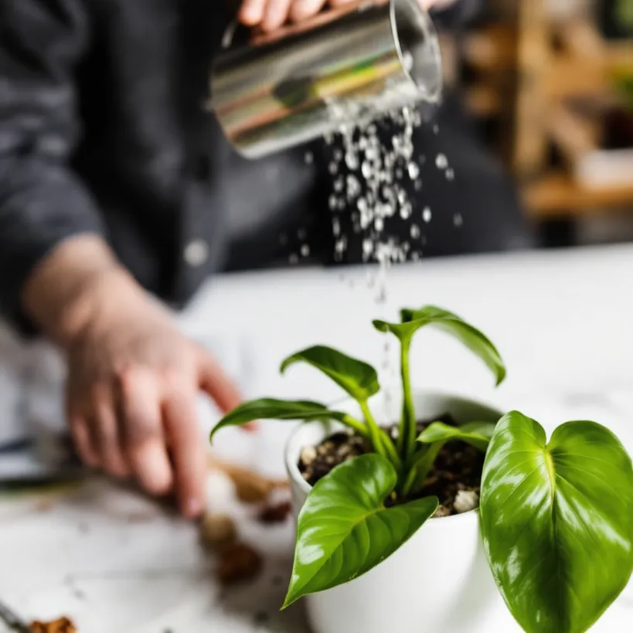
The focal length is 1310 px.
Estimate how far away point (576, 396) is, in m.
0.917
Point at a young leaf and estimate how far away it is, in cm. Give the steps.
Location: (284, 413)
Edges: (227, 413), (363, 424)
Apparent size = √((363 − 227)² + (424 − 413)²) = 136 px
Real size ≈ 7.1 cm
Distance from the camera = focal length × real size / apparent size = 1310 × 7.1 / 136 = 68.4 cm
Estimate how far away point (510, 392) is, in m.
0.928
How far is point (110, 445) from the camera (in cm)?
83.3
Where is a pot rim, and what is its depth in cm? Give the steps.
Location: (435, 393)
Edges: (284, 454), (503, 414)
Apparent size = √((503 − 284)² + (454 − 414)²) = 223 px
Real size ≈ 11.6 cm
Distance from the camera = focal length × real size / apparent size = 1310 × 11.6 / 223 = 68.1 cm
